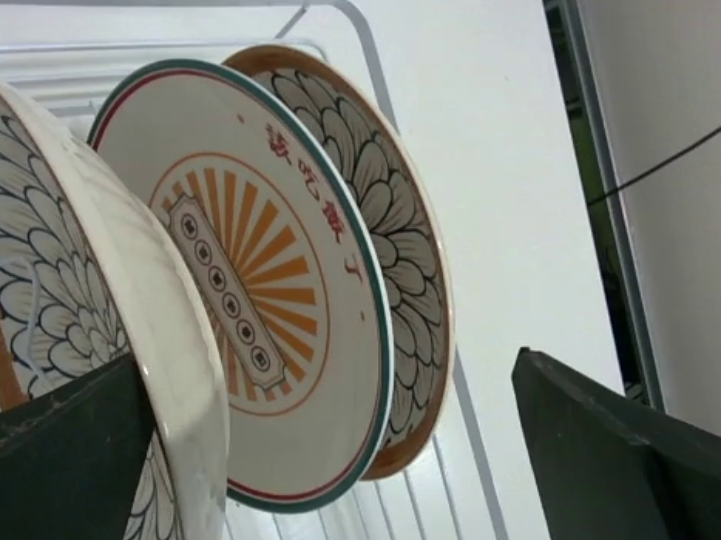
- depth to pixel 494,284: 56.4cm
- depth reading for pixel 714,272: 81.1cm
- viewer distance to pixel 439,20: 55.8cm
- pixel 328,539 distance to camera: 41.1cm
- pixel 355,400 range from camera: 22.7cm
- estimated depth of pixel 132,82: 25.6cm
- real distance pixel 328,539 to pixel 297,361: 21.2cm
